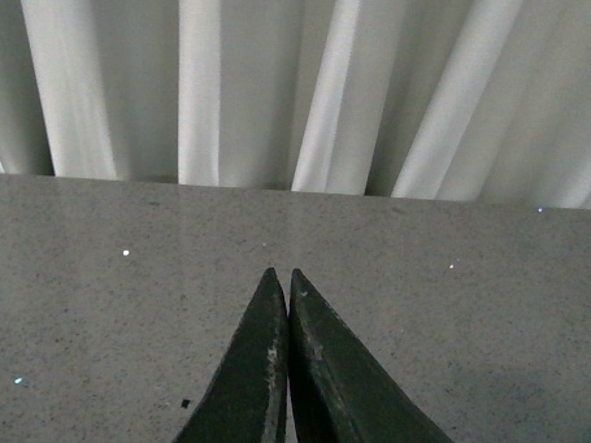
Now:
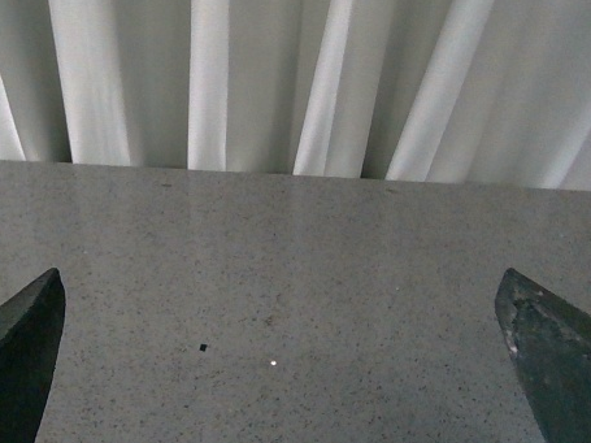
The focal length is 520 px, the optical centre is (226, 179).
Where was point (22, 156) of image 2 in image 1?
[0, 168]
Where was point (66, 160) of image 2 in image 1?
[48, 173]
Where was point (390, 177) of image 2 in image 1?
[397, 194]
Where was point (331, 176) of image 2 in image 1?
[333, 192]
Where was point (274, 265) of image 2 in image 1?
hidden
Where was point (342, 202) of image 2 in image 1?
[343, 224]
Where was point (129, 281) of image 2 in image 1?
[108, 320]
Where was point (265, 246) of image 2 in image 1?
[258, 277]
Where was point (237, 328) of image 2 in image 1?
hidden
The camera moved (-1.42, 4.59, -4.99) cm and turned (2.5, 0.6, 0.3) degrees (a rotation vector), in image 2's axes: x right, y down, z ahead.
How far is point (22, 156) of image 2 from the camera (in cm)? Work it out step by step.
Same point in image 1: (0, 168)
Lens distortion: small
Without the rotation = (0, 168) rotated by (-2.5, -0.6, -0.3) degrees = (-7, 192)
Disparity in y = 192 − 156 = 36 px
Pixels from centre = 192 − 179 = 13 px
Depth = (focal length × move down − pixels from centre × move ahead) / disparity = (520 × 4.59 − 13 × (-4.99)) / 36 = (2386.8 − (-64.87)) / 36 = 2451.67 / 36 = 68.1 cm
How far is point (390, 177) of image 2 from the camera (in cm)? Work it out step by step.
Same point in image 1: (397, 194)
Lens distortion: small
Without the rotation = (397, 194) rotated by (-2.5, -0.6, -0.3) degrees = (391, 216)
Disparity in y = 216 − 177 = 39 px
Pixels from centre = 216 − 179 = 37 px
Depth = (focal length × move down − pixels from centre × move ahead) / disparity = (520 × 4.59 − 37 × (-4.99)) / 39 = (2386.8 − (-184.63)) / 39 = 2571.43 / 39 = 65.9 cm
